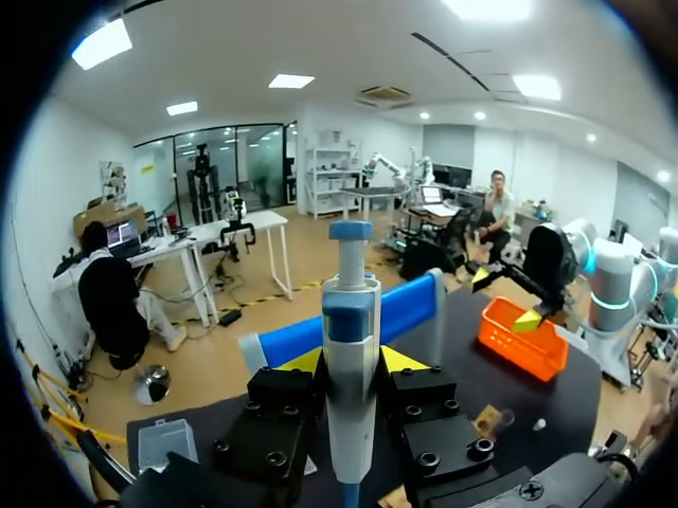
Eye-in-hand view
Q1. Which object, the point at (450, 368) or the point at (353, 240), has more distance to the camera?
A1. The point at (450, 368)

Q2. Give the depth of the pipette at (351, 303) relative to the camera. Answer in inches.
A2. 3.6 inches

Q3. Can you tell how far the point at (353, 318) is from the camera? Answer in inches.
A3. 3.5 inches

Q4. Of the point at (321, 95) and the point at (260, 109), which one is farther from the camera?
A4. The point at (260, 109)

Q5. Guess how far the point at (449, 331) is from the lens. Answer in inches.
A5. 23.0 inches

